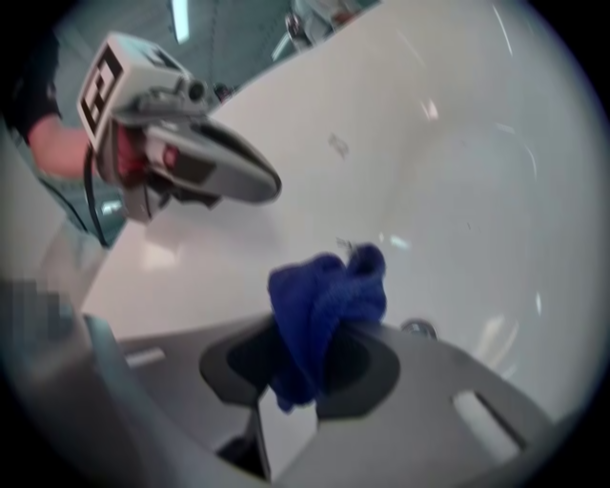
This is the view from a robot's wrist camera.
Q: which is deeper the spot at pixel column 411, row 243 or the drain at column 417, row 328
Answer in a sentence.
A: The spot at pixel column 411, row 243 is the more distant one.
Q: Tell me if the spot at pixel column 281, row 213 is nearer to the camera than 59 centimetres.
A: yep
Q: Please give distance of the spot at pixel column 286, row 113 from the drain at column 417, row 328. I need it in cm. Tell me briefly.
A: Somewhere around 49.4 centimetres.
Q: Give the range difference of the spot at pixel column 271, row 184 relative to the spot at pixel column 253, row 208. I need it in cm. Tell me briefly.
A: Approximately -14.7 centimetres.
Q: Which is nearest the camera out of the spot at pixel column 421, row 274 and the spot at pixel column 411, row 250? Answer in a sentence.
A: That's the spot at pixel column 421, row 274.
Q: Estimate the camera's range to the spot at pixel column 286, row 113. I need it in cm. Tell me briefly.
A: Around 25.0 centimetres.
